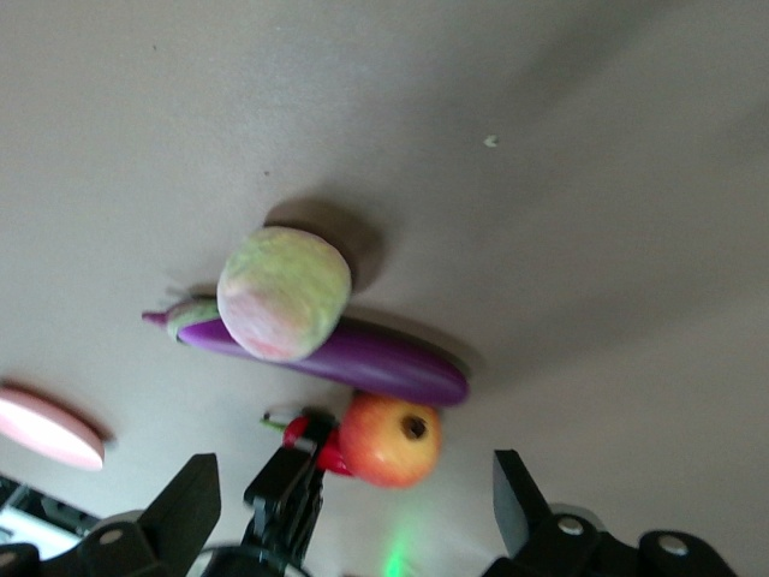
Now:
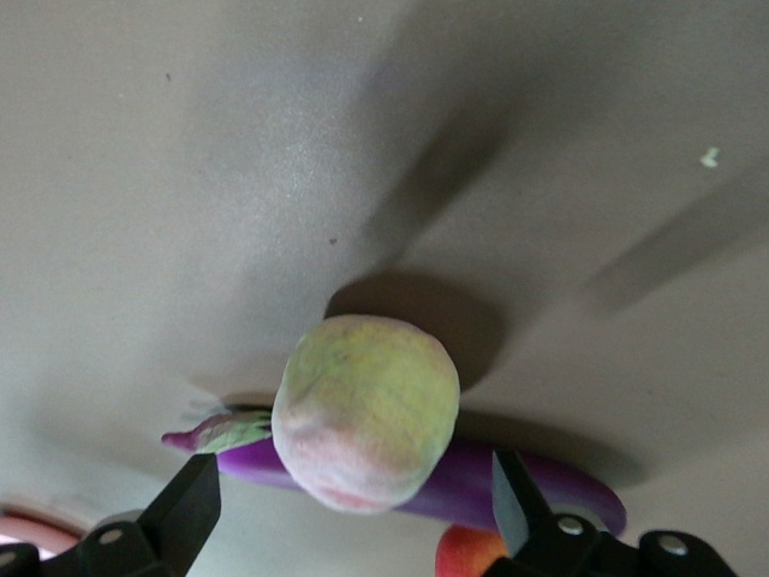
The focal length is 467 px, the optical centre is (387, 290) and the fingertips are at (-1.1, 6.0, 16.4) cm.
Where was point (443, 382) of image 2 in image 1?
[333, 275]
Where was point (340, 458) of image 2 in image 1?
[257, 315]
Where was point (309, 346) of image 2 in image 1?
[245, 244]
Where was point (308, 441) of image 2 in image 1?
[237, 304]
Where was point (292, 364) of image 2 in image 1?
[233, 256]
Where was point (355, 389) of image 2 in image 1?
[271, 272]
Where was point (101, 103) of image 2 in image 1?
[107, 59]
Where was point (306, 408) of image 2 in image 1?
[238, 282]
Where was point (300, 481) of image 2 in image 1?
[233, 334]
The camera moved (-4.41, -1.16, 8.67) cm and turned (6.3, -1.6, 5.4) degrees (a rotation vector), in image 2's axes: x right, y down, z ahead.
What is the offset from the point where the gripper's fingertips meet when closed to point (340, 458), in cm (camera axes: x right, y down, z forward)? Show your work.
In image 1: (257, 315)
Lens distortion: small
With the camera's turn undone = (257, 315) rotated by (-6.3, 1.6, -5.4) degrees = (275, 378)
Shift in y = 378 − 458 = -80 px
Pixels from centre = 378 − 290 = 88 px
Depth = (focal length × move down − pixels from centre × move ahead) ÷ shift = (467 × (-1.16) − 88 × 8.67) ÷ (-80) = (-541.72 − 762.96) ÷ (-80) = -1304.68 ÷ (-80) = 16.3 cm
Right of the camera = (x − centre x) × depth ÷ focal length = (340 − 387) × 16.3 ÷ 467 = -1.6 cm
Down from the camera = (y − centre y) × depth ÷ focal length = (458 − 290) × 16.3 ÷ 467 = 5.9 cm
From the fingertips = (right, down, depth) − fingertips = (-1.6, 5.9, 16.3) − (-1.1, 6.0, 16.4) = (-0.5, -0.1, -0.1) cm
Between the fingers? yes
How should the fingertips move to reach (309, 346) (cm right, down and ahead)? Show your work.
In image 1: (245, 244)
Lens distortion: small
With the camera's turn undone = (245, 244) rotated by (-6.3, 1.6, -5.4) degrees = (258, 308)
Shift in x = 258 − 309 = -51 px
Pixels from centre = 258 − 387 = -129 px
Depth = (focal length × move right − pixels from centre × move ahead) ÷ shift = (467 × (-4.41) − (-129) × 8.67) ÷ (-51) = (-2059.47 − (-1118.43)) ÷ (-51) = -941.04 ÷ (-51) = 18.5 cm
Right of the camera = (x − centre x) × depth ÷ focal length = (309 − 387) × 18.5 ÷ 467 = -3.1 cm
Down from the camera = (y − centre y) × depth ÷ focal length = (346 − 290) × 18.5 ÷ 467 = 2.2 cm
From the fingertips = (right, down, depth) − fingertips = (-3.1, 2.2, 18.5) − (-1.1, 6.0, 16.4) = (-2.0, -3.8, 2.1) cm
Between the fingers? no
